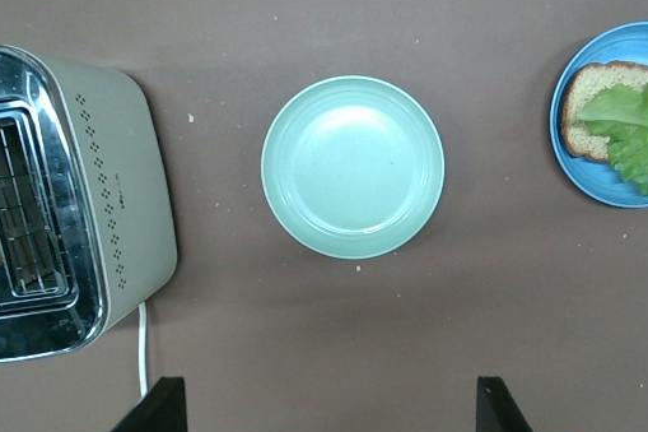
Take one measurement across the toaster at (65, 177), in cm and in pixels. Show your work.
True span ≈ 23.9 cm
Edges: (65, 61), (65, 353)
Apparent span = 353 - 61 = 292 px
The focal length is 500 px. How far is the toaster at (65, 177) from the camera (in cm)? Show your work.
Distance = focal length * true span / apparent span = 500 * 23.9 / 292 = 40.9 cm
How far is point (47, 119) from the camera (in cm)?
36.9
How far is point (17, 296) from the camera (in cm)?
38.9
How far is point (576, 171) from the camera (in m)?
0.545
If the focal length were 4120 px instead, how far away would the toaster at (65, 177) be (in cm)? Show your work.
Distance = focal length * true span / apparent span = 4120 * 23.9 / 292 = 337.2 cm
